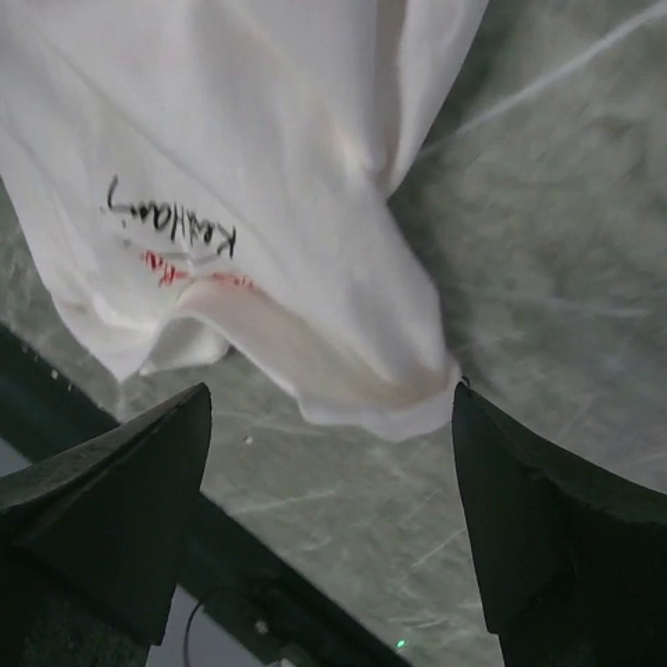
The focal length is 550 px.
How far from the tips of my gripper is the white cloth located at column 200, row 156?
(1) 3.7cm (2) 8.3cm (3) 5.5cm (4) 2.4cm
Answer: 2
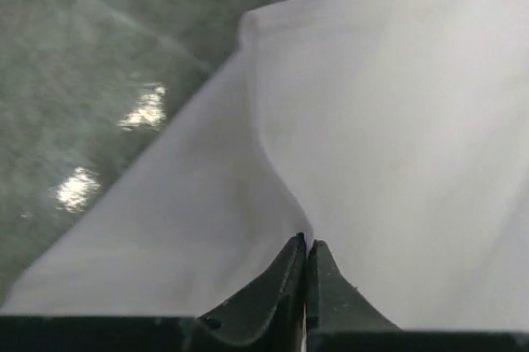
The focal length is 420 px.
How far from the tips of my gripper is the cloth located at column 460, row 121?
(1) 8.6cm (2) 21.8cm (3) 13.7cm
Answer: 1
